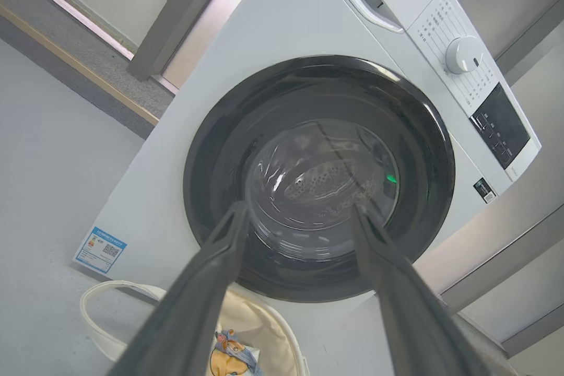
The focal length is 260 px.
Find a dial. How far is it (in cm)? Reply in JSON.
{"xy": [466, 47], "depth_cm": 39.3}
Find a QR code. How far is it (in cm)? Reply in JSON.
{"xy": [108, 249], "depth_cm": 51.5}
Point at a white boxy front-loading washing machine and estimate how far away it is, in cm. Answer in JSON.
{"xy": [344, 107], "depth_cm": 42.6}
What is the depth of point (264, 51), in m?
0.364
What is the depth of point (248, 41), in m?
0.356
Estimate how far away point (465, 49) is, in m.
0.394
